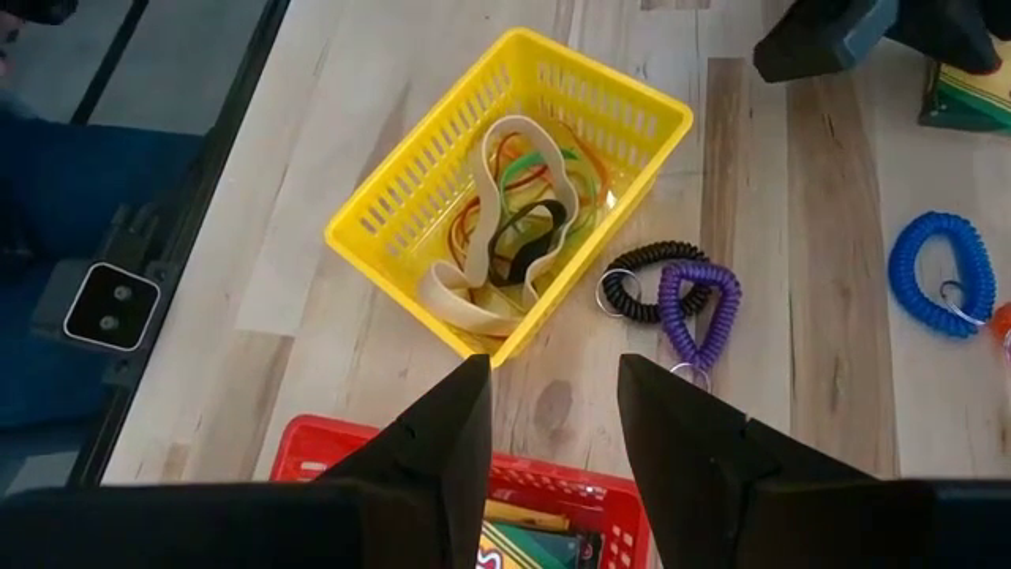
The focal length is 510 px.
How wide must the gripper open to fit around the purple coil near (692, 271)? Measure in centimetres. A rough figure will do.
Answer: It measures about 4 centimetres.
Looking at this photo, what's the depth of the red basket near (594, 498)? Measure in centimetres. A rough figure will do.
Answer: It's about 20 centimetres away.
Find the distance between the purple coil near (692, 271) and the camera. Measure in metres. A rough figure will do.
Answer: Roughly 0.25 metres.
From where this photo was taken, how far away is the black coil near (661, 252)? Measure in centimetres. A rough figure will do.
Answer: Around 27 centimetres.
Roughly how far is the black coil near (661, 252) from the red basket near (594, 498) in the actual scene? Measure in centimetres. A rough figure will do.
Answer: They're about 13 centimetres apart.
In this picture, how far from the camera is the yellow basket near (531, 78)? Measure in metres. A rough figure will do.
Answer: Looks like 0.28 metres.
